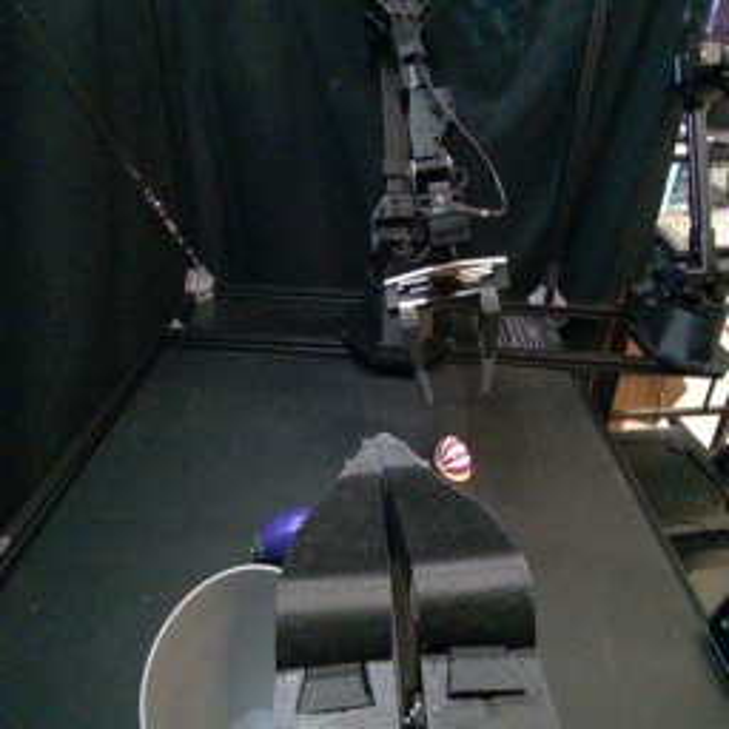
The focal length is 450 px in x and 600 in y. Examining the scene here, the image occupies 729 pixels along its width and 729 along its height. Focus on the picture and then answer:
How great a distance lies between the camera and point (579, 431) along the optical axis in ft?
2.31

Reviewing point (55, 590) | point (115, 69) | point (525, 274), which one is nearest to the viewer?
point (55, 590)

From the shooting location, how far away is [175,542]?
0.56 m

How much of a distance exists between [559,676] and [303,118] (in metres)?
0.91

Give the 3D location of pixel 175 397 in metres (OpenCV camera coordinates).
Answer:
(-0.334, 0.043, 0.784)

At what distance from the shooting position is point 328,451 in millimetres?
673

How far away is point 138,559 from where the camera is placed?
537mm

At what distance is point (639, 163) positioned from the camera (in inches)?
37.20

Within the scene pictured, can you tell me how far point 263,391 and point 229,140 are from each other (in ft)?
1.62

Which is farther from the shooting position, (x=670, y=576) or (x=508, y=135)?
(x=508, y=135)

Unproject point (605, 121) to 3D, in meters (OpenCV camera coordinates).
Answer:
(0.517, -0.392, 0.949)

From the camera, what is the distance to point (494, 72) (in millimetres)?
935

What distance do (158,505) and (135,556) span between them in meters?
0.07

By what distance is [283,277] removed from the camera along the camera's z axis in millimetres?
1125

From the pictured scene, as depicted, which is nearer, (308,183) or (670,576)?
(670,576)

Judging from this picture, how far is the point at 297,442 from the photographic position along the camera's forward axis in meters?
0.69

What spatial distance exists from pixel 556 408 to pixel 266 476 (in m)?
0.48

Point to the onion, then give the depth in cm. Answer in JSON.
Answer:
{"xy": [454, 457], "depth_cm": 64.1}
